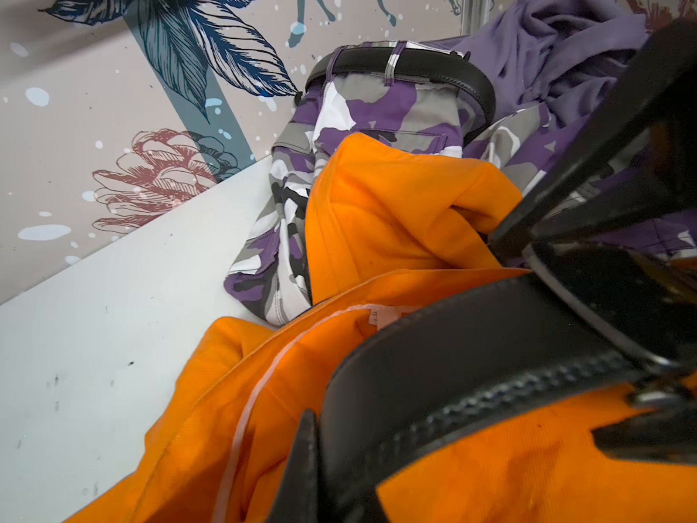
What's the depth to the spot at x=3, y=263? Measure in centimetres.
Roughly 42.9 centimetres from the viewpoint.
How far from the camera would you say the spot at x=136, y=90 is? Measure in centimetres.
I'd say 42.4 centimetres.
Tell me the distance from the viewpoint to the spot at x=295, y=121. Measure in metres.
Around 0.491 metres.
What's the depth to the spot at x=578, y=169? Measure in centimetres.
That's 10.9 centimetres.
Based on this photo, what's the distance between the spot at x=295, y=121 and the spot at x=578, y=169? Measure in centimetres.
roughly 46.2 centimetres
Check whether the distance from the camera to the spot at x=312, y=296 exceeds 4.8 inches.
yes
